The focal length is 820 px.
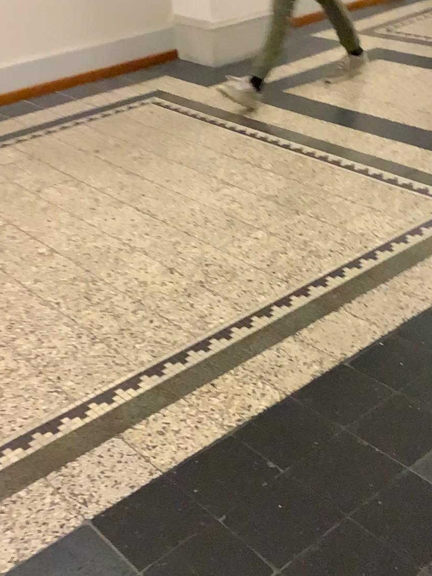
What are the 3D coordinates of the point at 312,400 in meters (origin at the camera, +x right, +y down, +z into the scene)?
(0.25, 0.29, 2.14)

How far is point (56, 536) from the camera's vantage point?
1836 mm

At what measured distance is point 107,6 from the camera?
4.94 m

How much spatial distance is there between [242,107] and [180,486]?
9.14ft

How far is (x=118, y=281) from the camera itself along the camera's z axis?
2842mm

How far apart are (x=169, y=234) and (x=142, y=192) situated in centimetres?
46

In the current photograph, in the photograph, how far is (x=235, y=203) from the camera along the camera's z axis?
3305 millimetres

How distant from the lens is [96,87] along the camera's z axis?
4.87 metres

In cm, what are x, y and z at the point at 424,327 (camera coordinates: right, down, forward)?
(61, 12, 238)

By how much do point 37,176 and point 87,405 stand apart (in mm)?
1800

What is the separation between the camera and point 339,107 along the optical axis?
4161 mm

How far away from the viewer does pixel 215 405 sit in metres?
2.18

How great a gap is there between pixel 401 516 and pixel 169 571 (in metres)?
0.50

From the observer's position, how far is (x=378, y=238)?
9.62ft

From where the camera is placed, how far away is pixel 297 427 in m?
2.06

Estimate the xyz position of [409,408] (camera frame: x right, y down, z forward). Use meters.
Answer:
(0.49, 0.31, 2.07)
